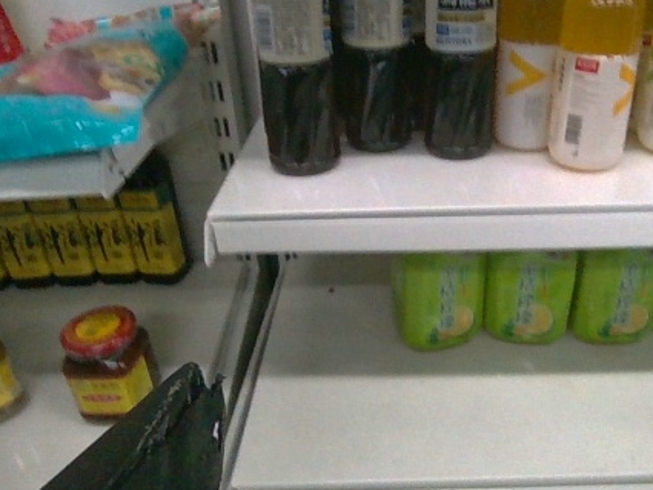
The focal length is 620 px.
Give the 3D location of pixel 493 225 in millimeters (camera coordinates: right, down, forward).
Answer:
(132, -17, 481)

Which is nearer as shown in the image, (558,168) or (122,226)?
(558,168)

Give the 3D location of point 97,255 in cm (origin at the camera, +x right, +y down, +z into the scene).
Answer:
(-30.7, 1.4, 88.3)

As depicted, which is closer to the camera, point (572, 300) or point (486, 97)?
point (486, 97)

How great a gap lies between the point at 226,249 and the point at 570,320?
0.435 metres

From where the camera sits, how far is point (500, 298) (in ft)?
2.276

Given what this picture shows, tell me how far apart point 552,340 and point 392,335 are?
0.632 ft

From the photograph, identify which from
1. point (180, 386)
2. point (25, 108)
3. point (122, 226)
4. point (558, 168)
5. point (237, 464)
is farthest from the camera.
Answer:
point (122, 226)

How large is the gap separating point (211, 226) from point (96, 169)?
0.301ft

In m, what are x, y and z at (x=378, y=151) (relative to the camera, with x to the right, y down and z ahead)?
(0.050, -0.090, 0.590)

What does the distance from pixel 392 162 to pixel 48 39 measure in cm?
46.7

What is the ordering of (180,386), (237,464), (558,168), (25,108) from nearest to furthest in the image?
1. (180,386)
2. (25,108)
3. (558,168)
4. (237,464)

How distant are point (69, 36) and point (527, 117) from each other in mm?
532

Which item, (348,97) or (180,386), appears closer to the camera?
(180,386)

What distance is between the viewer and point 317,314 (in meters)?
0.816

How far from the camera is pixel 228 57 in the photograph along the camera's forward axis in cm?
78.7

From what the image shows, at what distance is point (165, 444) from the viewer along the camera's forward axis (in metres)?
0.086

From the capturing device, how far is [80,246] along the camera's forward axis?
0.871 m

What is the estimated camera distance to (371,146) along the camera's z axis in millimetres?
588

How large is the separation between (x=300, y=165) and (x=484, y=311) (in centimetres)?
30.8

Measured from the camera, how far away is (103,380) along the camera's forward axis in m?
0.644

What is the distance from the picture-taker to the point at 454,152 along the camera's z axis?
56.1 cm

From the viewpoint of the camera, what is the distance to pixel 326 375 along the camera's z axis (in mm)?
718
